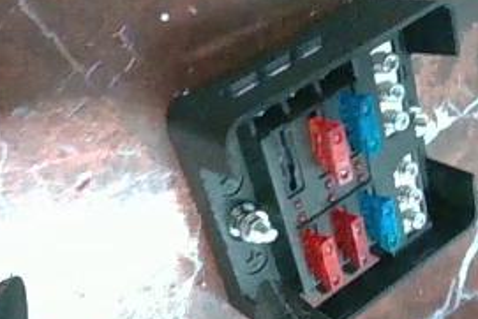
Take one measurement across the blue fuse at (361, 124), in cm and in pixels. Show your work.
Actual size: about 1.9 cm
Edges: (354, 92), (368, 154)
Size in the image = sqrt((368 - 354)^2 + (154 - 92)^2) = 64 px
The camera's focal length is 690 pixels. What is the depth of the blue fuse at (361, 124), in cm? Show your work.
Depth = focal length * actual size / size in the image = 690 * 1.9 / 64 = 20.5 cm
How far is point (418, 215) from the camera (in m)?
0.234
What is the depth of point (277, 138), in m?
0.200
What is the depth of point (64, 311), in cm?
21.0
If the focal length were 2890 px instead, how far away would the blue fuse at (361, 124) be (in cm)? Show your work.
Depth = focal length * actual size / size in the image = 2890 * 1.9 / 64 = 85.8 cm
